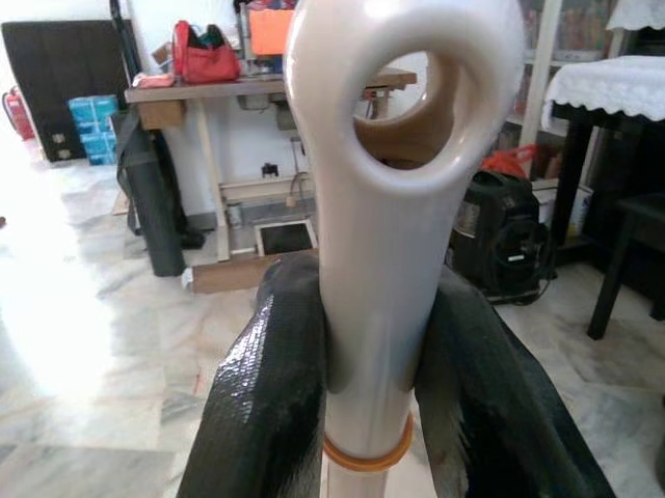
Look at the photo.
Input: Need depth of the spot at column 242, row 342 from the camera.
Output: about 66 millimeters
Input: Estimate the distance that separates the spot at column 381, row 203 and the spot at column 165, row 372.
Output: about 1271 millimeters
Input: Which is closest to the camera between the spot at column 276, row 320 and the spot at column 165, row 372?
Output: the spot at column 276, row 320
